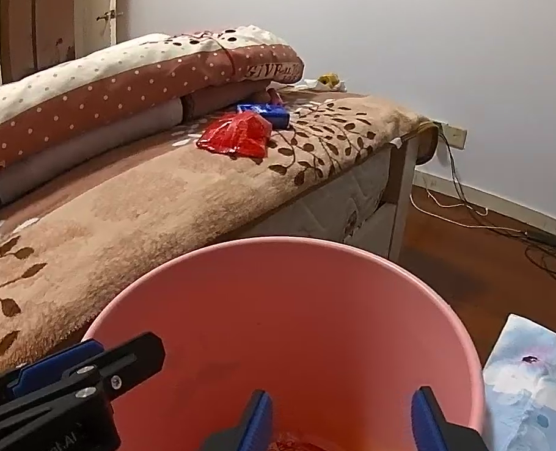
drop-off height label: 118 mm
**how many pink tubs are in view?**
There is one pink tub.

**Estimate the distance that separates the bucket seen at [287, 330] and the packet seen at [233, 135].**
That's roughly 29.3 cm.

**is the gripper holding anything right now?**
No, nothing between the fingers

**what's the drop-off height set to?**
118 mm

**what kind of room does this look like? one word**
Bedroom

